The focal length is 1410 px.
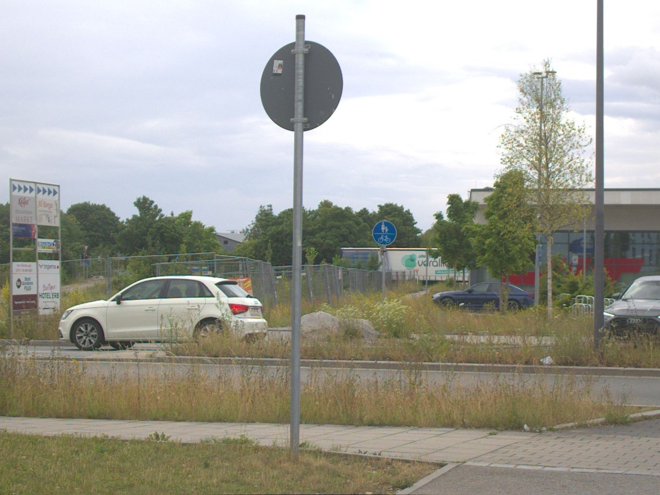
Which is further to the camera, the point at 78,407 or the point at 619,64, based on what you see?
the point at 619,64

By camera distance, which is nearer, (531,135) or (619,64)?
(619,64)

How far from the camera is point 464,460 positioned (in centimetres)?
1002

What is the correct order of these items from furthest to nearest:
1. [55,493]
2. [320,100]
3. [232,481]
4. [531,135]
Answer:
[531,135] → [320,100] → [232,481] → [55,493]

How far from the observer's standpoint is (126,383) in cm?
1548

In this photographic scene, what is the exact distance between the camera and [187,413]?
13.5 meters

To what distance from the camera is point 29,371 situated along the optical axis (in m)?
15.4

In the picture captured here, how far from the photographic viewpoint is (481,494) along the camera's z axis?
846 centimetres

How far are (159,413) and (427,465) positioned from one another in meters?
4.69

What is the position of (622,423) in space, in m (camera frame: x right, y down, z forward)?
(2.69, 1.60, 13.05)

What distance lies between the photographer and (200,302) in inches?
1012

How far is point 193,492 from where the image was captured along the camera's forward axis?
8.31 meters

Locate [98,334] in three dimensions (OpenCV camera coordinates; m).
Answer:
(-4.31, 1.61, 26.34)

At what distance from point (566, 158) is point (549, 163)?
0.53 metres

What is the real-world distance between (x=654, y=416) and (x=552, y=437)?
2350 millimetres

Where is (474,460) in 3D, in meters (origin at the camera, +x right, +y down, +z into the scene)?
(1.02, 1.50, 10.04)

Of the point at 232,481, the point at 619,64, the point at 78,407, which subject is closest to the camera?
the point at 232,481

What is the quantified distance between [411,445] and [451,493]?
2476mm

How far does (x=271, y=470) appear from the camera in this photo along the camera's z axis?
29.8ft

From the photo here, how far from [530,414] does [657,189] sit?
6315cm

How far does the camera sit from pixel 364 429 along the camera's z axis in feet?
41.0

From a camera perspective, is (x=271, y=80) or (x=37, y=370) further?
(x=37, y=370)

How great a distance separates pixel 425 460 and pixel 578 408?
365 cm
